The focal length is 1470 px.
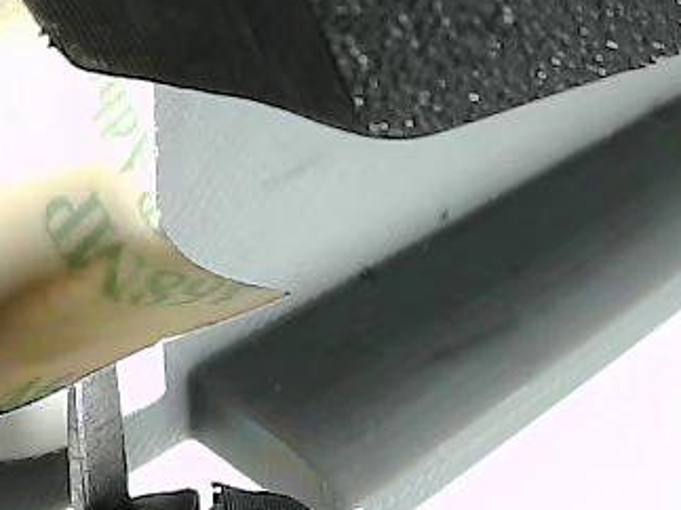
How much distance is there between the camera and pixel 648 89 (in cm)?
17.9

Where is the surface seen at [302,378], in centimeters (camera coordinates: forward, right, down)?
(13.4, -0.3, 1.1)

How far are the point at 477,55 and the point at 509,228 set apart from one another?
0.255 feet

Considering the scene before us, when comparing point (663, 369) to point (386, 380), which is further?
point (663, 369)

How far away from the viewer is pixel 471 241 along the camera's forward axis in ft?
0.509

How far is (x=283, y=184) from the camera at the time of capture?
13.3 cm

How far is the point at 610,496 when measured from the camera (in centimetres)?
38.3

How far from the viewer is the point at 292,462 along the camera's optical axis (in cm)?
12.8

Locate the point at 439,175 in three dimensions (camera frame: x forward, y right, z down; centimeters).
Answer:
(15.2, 1.0, -0.8)

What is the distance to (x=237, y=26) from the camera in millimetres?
79

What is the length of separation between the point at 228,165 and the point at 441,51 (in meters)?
0.049

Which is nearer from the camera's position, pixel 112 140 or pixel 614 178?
pixel 112 140

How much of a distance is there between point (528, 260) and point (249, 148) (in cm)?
4.0

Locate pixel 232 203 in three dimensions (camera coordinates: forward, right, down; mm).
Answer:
(129, -9, -5)

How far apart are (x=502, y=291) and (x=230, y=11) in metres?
0.076

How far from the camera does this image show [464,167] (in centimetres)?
15.5

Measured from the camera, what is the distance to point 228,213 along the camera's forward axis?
129mm

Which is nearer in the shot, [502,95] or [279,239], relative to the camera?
[502,95]

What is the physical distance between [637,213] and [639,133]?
0.017 meters

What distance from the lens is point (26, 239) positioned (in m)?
0.110

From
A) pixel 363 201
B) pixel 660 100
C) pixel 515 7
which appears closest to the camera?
pixel 515 7

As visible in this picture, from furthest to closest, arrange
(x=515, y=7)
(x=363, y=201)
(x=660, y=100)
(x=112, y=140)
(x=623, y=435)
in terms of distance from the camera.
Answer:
(x=623, y=435) → (x=660, y=100) → (x=363, y=201) → (x=112, y=140) → (x=515, y=7)
